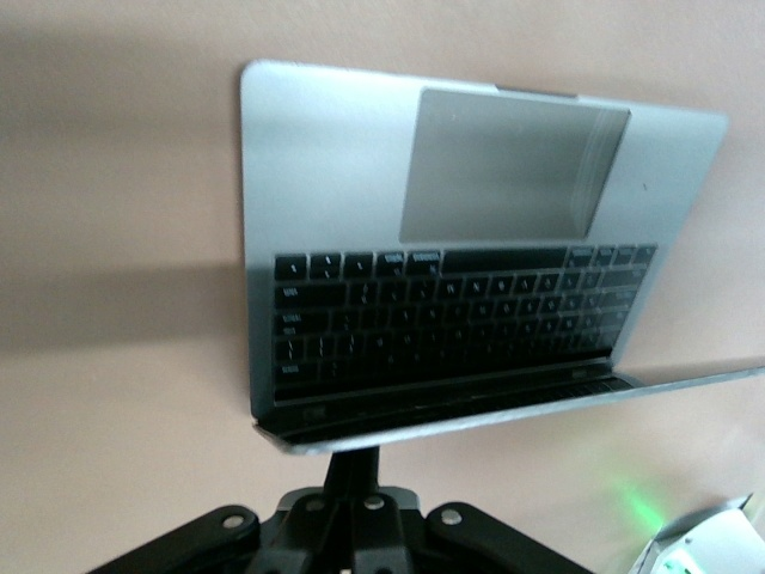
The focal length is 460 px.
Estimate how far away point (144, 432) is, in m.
0.282
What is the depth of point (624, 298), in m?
0.357
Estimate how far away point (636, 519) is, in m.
0.604
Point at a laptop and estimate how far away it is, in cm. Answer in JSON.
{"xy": [458, 242], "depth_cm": 28.1}
